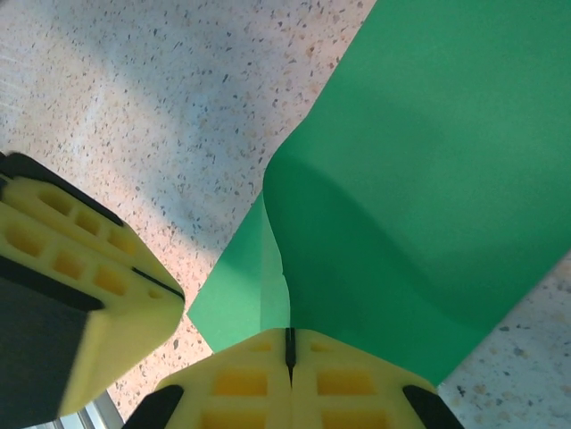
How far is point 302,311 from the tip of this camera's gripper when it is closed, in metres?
0.041

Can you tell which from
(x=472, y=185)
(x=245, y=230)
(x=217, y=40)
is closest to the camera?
(x=472, y=185)

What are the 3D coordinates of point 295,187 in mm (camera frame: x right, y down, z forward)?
(4, -12, 140)

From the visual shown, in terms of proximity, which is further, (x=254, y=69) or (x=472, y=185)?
(x=254, y=69)

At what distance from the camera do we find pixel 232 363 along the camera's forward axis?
0.071 m

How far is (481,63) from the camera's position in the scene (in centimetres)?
10.6

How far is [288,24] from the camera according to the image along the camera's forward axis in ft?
0.490

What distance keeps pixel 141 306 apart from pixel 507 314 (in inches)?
4.05

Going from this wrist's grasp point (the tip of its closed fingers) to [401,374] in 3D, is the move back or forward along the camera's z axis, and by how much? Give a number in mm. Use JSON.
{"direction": "back", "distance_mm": 28}

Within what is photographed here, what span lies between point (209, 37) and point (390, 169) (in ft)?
0.397

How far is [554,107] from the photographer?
0.312ft

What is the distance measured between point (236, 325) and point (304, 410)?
0.101 meters

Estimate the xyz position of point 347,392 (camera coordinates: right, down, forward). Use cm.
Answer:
(1.2, 3.5, 7.0)

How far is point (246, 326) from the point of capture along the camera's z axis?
5.87 inches

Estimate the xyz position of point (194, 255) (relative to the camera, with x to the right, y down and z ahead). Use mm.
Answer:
(-45, 18, 170)

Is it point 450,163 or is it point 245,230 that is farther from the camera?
point 245,230

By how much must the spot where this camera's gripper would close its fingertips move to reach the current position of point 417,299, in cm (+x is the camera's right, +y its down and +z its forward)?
(4.0, -0.9, 1.8)

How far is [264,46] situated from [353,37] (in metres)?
0.044

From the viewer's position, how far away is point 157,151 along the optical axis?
0.194 meters

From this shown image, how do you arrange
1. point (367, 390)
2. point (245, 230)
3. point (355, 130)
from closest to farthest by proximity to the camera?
1. point (367, 390)
2. point (355, 130)
3. point (245, 230)

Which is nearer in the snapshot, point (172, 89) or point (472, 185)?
point (472, 185)

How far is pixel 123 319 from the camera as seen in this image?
0.296 ft

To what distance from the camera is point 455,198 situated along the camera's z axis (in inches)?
4.23

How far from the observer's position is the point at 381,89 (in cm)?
12.4

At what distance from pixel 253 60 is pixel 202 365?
13.5 cm

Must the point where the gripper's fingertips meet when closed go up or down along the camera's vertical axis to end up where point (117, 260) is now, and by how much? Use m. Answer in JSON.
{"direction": "up", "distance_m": 0.022}

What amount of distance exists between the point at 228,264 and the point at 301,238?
40 mm
